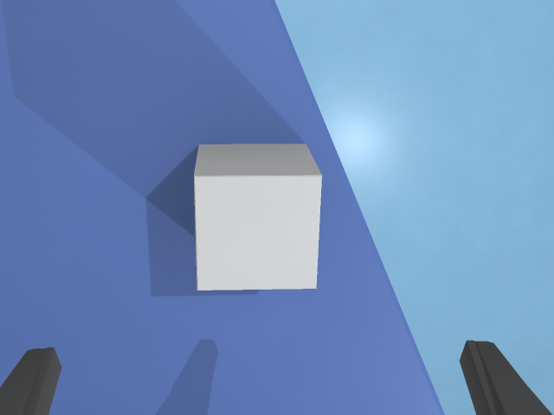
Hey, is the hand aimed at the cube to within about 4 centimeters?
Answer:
Yes.
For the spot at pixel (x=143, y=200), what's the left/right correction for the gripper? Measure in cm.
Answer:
4.3 centimeters to the left or so.
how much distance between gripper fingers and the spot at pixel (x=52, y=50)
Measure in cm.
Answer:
Roughly 14.1 centimeters.
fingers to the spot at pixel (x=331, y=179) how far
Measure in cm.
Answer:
Roughly 12.0 centimeters.
